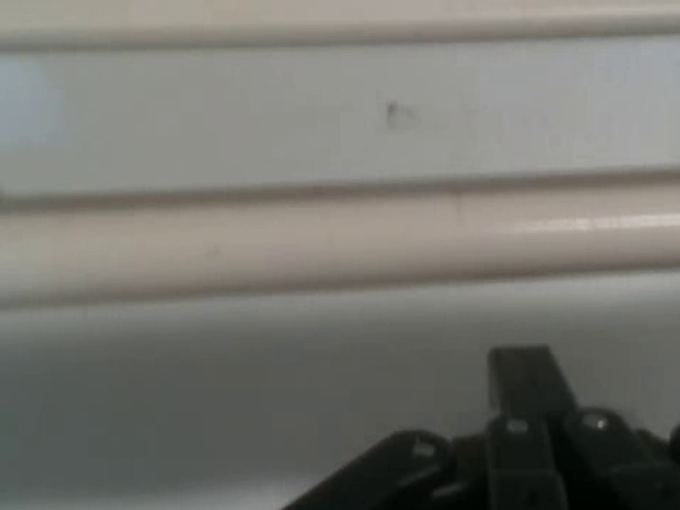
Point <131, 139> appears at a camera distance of 315 mm.
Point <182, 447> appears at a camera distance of 287 mm.
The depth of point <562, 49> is 334 mm.
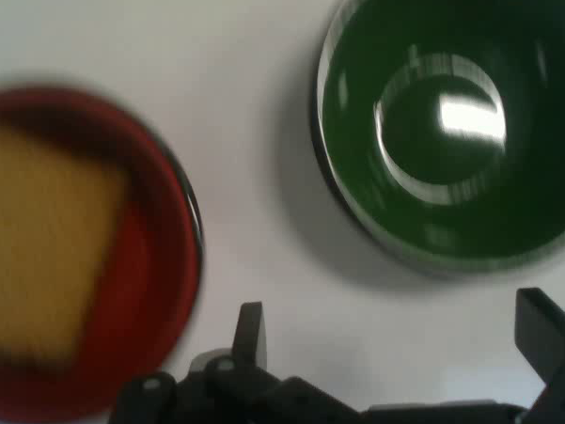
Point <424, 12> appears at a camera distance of 298 mm.
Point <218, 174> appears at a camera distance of 314 mm.
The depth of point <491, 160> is 318 mm.
